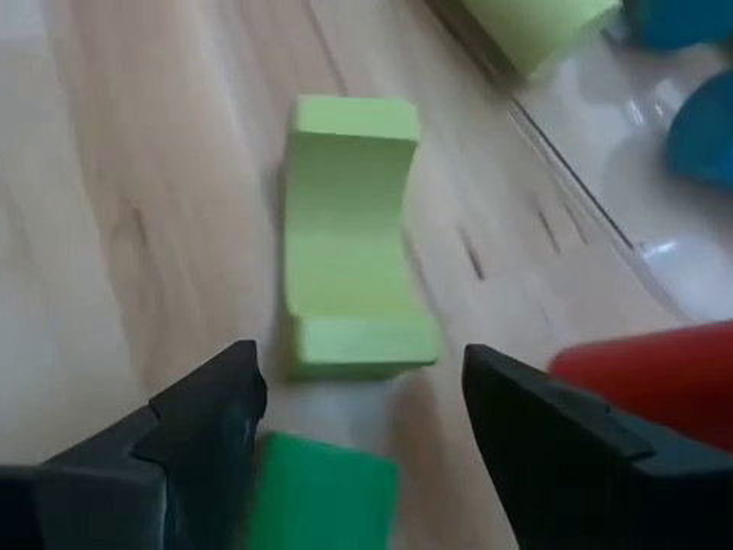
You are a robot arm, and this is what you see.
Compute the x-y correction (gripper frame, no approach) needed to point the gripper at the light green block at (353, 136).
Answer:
left 0.003 m; up 0.046 m
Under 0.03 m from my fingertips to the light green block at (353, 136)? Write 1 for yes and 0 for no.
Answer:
0
